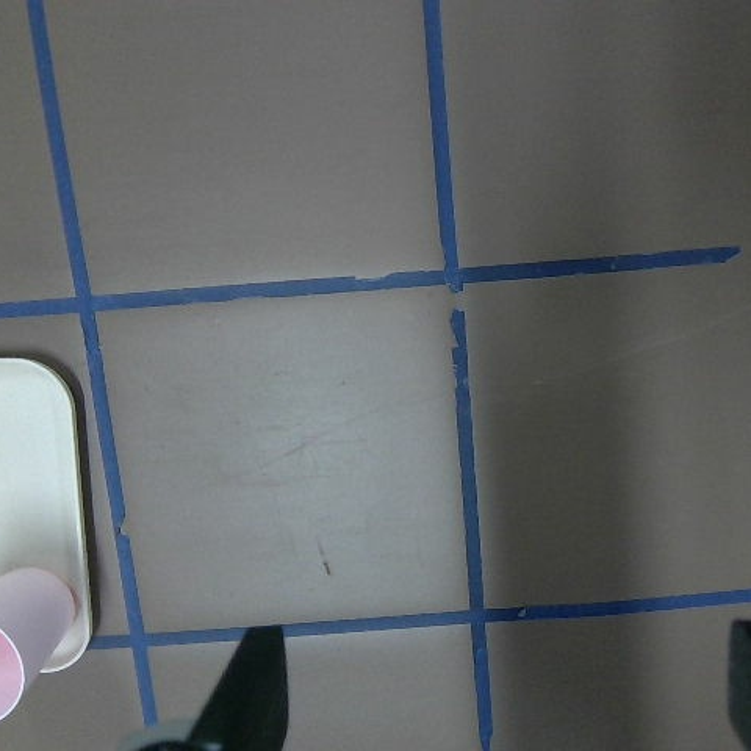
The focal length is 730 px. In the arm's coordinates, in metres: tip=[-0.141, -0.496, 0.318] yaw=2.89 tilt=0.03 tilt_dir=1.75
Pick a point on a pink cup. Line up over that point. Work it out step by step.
Pink cup: at (2, 629)
Spot straight below the gripper: (463, 396)
Offset right in the picture ≈ -0.273 m
Offset up in the picture ≈ -0.119 m
Picture right, in the arm's axes = (cos(yaw), sin(yaw)) = (cos(2.89), sin(2.89)) = (-0.969, 0.249)
Picture up, in the arm's axes = (-sin(yaw), cos(yaw)) = (-0.249, -0.969)
Move = offset right × picture right + offset up × picture up = -0.273 × (-0.969, 0.249) + (-0.119) × (-0.249, -0.969) = (0.294, 0.047) m
Goal = tip + move = (-0.141, -0.496) + (0.294, 0.047) = (0.153, -0.449) m
Length of the move = √(0.294² + 0.047²) = 0.298 m
Lined up already (within 0.02 m)? 0.298 ≥ 0.02, so no
